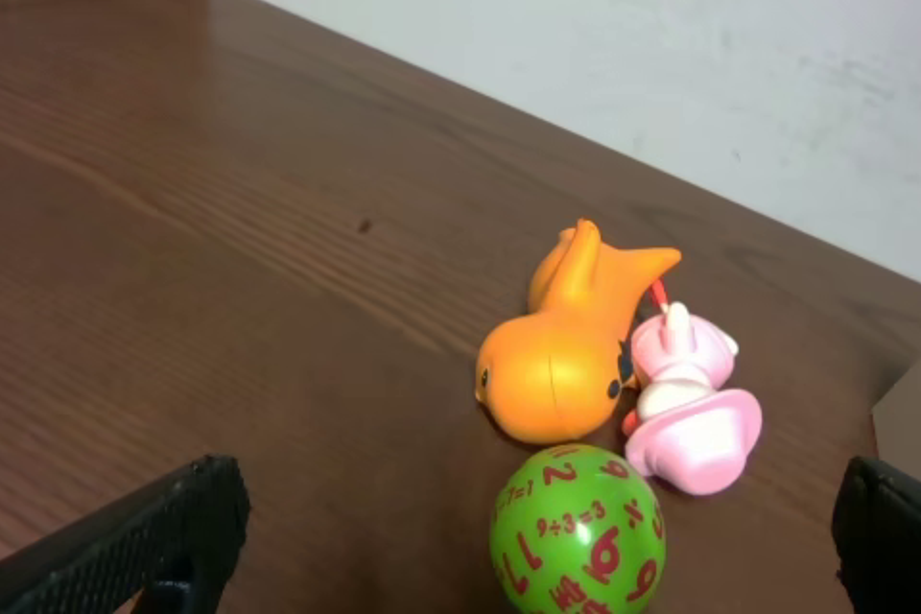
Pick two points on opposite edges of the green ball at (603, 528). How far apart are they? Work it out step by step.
Actual size ≈ 6.3 cm
Opposite edges: (492, 528), (664, 528)
Size in the image = 664 - 492 = 172 px
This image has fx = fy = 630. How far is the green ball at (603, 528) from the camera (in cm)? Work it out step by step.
Distance = focal length × actual size / size in the image = 630 × 6.3 / 172 = 23.1 cm
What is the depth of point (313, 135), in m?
0.478
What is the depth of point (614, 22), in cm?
56.0
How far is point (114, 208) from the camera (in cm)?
35.3
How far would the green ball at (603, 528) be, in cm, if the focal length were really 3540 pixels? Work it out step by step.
Distance = focal length × actual size / size in the image = 3540 × 6.3 / 172 = 129.7 cm
